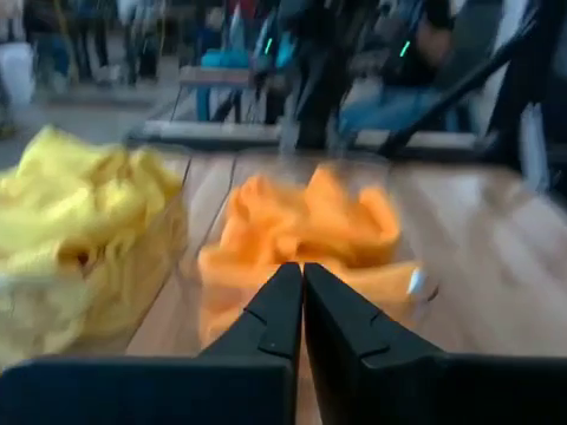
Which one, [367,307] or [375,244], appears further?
[375,244]

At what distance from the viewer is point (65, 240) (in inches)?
9.77

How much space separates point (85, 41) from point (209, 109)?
11.982 ft

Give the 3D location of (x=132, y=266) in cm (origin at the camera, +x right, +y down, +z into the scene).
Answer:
(-12.0, 4.3, 30.0)

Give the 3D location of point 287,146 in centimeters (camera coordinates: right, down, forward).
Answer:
(0.8, -13.0, 76.1)

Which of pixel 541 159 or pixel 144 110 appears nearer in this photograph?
pixel 541 159

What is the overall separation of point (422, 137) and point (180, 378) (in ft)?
2.84

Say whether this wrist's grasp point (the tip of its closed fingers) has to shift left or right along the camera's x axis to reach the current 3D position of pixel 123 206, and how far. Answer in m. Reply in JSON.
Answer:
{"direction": "left", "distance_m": 0.129}

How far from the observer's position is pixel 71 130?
3353 mm

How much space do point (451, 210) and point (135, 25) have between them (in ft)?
16.10

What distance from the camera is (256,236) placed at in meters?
0.30

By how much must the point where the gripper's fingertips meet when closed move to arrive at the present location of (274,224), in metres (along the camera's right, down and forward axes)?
(-0.014, -0.010, 0.207)

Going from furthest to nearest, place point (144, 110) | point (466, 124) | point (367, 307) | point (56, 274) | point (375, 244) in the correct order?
point (144, 110)
point (466, 124)
point (375, 244)
point (56, 274)
point (367, 307)

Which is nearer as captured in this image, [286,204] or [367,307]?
[367,307]

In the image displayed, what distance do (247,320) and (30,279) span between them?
0.23 meters

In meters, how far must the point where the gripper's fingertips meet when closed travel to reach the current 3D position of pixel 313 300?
0.02

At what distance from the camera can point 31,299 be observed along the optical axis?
0.24m

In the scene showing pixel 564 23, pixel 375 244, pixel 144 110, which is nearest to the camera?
pixel 375 244

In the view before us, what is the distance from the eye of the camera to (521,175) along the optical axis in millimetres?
692

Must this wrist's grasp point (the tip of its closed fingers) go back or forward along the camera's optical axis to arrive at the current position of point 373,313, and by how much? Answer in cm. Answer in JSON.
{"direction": "back", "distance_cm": 3.6}

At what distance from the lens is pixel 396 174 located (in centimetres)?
68.5

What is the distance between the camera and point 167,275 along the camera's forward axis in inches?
15.76

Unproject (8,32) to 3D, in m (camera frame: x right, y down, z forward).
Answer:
(-3.111, -2.041, 4.195)

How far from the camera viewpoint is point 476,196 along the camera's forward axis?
61.0 cm

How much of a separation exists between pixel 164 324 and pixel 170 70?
4.93 meters

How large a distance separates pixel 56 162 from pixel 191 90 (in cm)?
151.9

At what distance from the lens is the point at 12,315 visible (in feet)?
0.84
